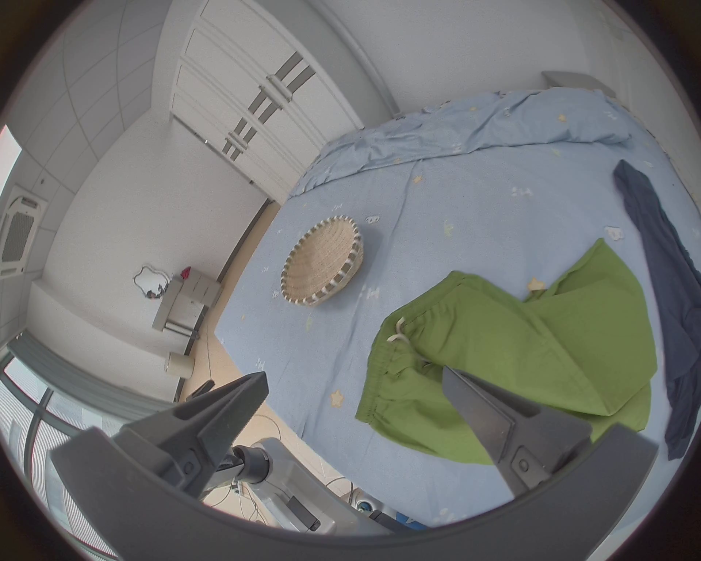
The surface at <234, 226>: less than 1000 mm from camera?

no

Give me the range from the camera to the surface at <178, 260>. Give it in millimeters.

I'd say 2273 mm.

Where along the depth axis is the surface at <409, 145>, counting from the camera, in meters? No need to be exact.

Depth: 0.58 m.

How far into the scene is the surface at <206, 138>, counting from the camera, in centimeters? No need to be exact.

Approximately 141 cm.

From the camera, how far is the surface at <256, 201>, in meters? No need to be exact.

3.13 m, roughly.

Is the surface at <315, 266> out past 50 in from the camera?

no

